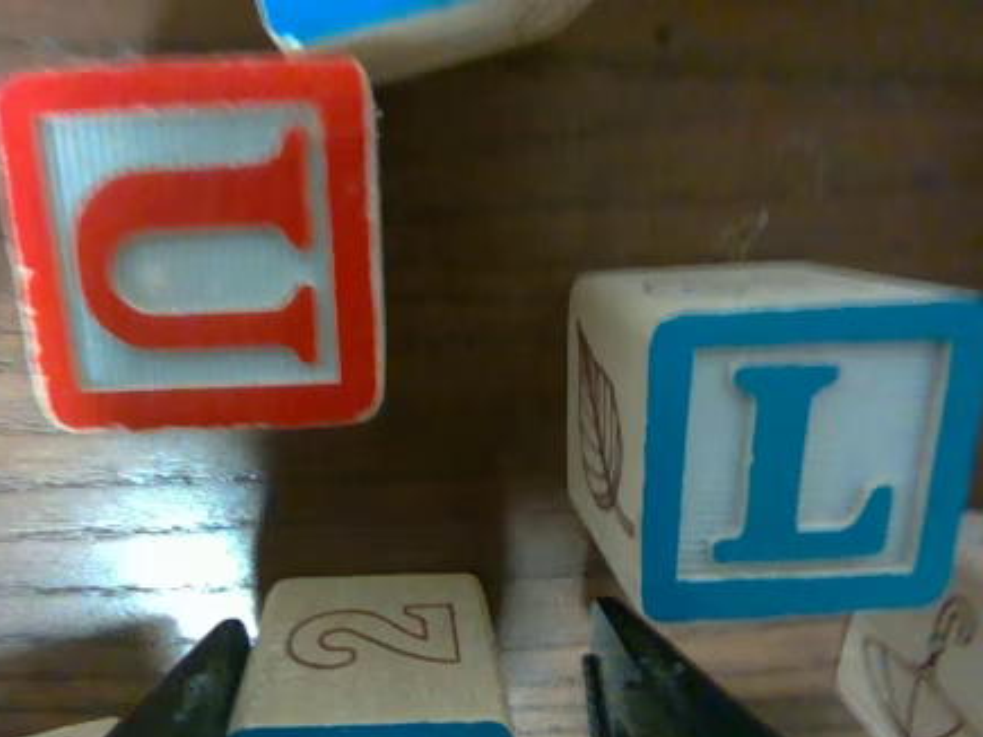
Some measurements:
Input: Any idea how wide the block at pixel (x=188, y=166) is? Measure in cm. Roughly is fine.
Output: approx. 3 cm
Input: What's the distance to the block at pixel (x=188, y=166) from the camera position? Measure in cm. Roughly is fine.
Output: approx. 6 cm
